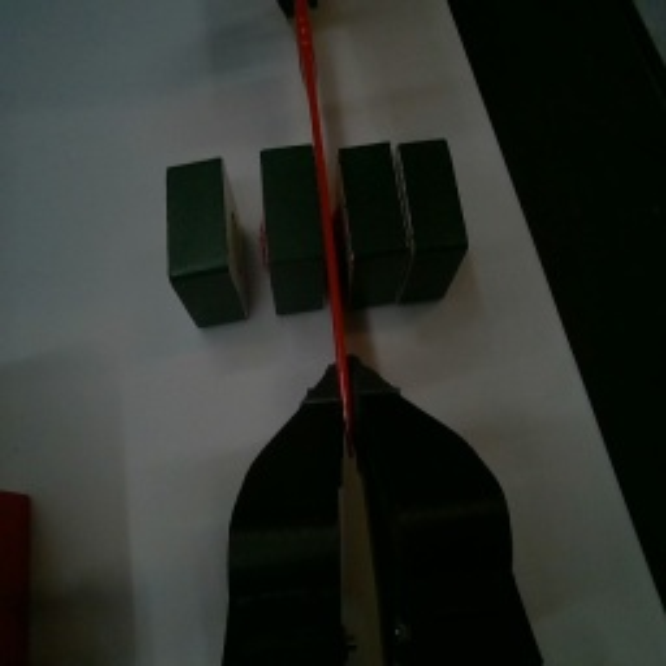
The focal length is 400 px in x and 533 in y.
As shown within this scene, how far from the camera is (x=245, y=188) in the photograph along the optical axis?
6.70 inches

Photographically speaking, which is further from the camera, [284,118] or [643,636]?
[284,118]

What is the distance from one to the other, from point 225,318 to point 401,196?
72mm

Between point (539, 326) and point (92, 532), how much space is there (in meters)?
0.172

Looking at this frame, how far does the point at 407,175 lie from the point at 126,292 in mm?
114

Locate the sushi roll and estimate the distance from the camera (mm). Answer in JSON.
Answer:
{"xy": [360, 227], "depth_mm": 127}

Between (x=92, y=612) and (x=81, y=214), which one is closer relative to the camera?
(x=92, y=612)

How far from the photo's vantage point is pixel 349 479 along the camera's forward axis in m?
0.132

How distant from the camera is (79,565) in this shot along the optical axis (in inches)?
5.28

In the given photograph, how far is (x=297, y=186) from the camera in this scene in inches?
5.17

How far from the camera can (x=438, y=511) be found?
2.86 inches

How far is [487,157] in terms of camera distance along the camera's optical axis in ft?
0.569

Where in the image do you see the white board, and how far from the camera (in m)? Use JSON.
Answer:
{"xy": [107, 420], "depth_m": 0.146}

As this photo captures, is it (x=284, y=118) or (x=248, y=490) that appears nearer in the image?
(x=248, y=490)

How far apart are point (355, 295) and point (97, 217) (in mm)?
113

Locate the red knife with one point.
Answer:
(326, 186)

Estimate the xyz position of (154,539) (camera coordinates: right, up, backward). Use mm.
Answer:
(-62, -53, -136)

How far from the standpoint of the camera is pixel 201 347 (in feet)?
0.502

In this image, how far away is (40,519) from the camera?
5.43 inches

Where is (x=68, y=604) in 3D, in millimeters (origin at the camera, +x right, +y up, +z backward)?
(-88, -67, -131)
